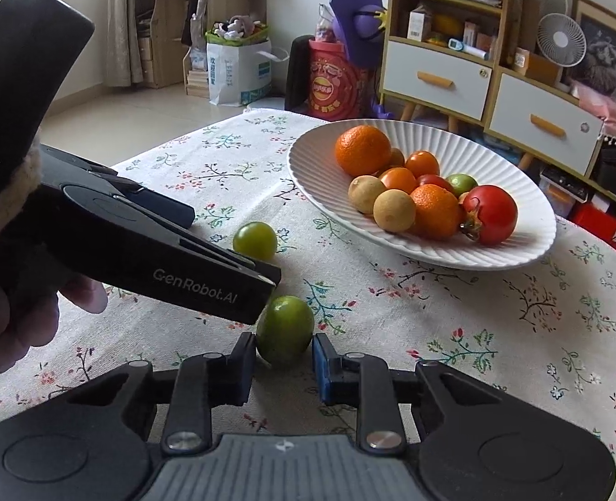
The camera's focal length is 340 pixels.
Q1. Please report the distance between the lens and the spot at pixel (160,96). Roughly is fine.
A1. 65 in

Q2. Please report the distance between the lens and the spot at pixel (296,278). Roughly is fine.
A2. 8 in

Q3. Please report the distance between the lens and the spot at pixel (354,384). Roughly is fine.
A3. 4 in

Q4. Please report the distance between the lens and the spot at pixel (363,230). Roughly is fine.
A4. 7 in

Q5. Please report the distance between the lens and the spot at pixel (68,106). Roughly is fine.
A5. 63 in

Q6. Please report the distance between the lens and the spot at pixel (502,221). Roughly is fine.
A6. 7 in

